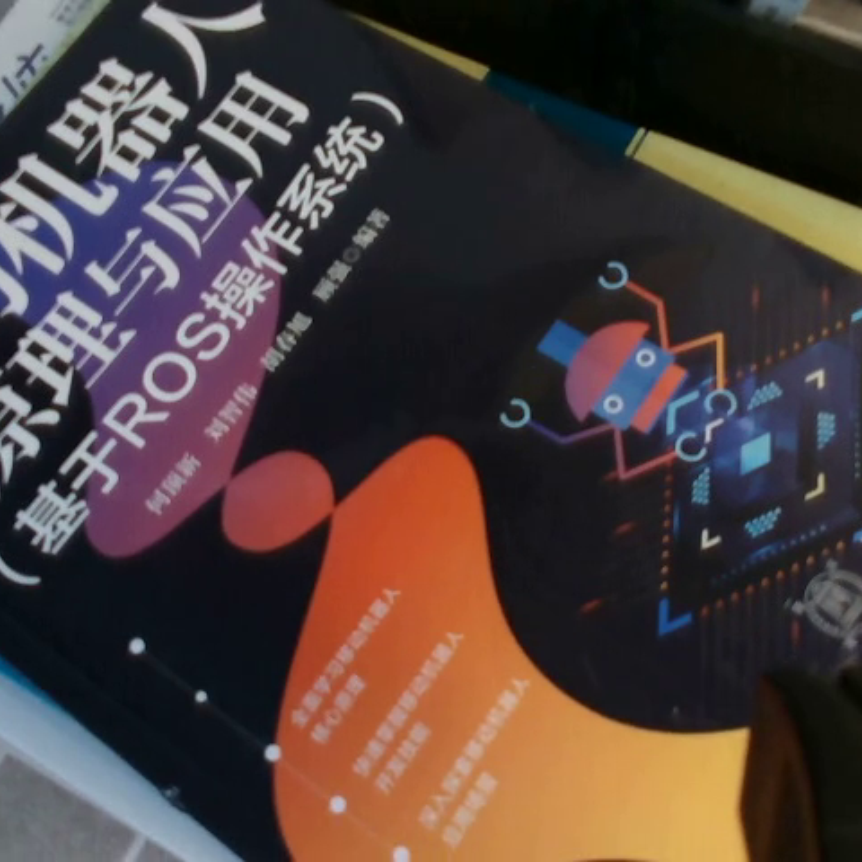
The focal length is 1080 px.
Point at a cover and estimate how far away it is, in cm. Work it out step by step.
Pixel: (403, 462)
Opposite edges: (201, 820), (553, 130)
Size in the image = √((553 − 201)² + (820 − 130)²) = 775 px
Actual size ≈ 17.3 cm
Depth = focal length × actual size ÷ size in the image = 1080 × 17.3 ÷ 775 = 24.1 cm
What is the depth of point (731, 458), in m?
0.226
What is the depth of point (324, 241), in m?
0.257
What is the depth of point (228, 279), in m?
0.257
